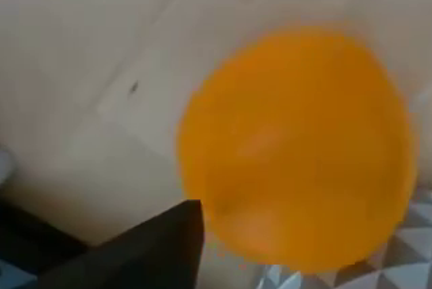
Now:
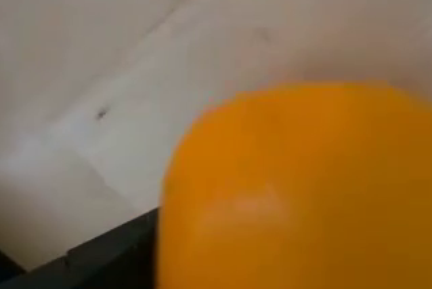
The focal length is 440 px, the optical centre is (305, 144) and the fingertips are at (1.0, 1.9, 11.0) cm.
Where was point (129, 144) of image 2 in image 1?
[159, 108]
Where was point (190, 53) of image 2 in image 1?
[193, 21]
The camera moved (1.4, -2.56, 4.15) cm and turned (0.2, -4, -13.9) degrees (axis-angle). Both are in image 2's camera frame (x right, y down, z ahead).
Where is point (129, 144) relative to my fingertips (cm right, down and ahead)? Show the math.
In image 1: (159, 108)
Lens distortion: small
With the camera's turn undone = (159, 108) rotated by (-0.2, 4, 13.9) degrees = (205, 81)
Parallax in x = 205 − 129 = 76 px
Pixels from centre = 205 − 305 = -100 px
Depth = (focal length × move right − pixels from centre × move ahead) ÷ parallax = (440 × 1.4 − (-100) × 4.15) ÷ 76 = (616 − (-415)) ÷ 76 = 1031 ÷ 76 = 13.6 cm
Right of the camera = (x − centre x) × depth ÷ focal length = (129 − 305) × 13.6 ÷ 440 = -5.4 cm
Down from the camera = (y − centre y) × depth ÷ focal length = (144 − 144) × 13.6 ÷ 440 = 0.0 cm
From the fingertips = (right, down, depth) − fingertips = (-5.4, 0.0, 13.6) − (1.0, 1.9, 11.0) = (-6.4, -1.9, 2.6) cm
Would the fingertips close on that exact spot? no
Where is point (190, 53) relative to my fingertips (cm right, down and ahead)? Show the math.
In image 1: (193, 21)
Lens distortion: small
With the camera's turn undone = (193, 21) rotated by (-0.2, 4, 13.9) degrees = (257, 5)
Parallax in x = 257 − 190 = 67 px
Pixels from centre = 257 − 305 = -48 px
Depth = (focal length × move right − pixels from centre × move ahead) ÷ parallax = (440 × 1.4 − (-48) × 4.15) ÷ 67 = (616 − (-199.2)) ÷ 67 = 815.2 ÷ 67 = 12.2 cm
Right of the camera = (x − centre x) × depth ÷ focal length = (190 − 305) × 12.2 ÷ 440 = -3.2 cm
Down from the camera = (y − centre y) × depth ÷ focal length = (53 − 144) × 12.2 ÷ 440 = -2.5 cm
From the fingertips = (right, down, depth) − fingertips = (-3.2, -2.5, 12.2) − (1.0, 1.9, 11.0) = (-4.2, -4.4, 1.2) cm
Would the fingertips close on that exact spot? no
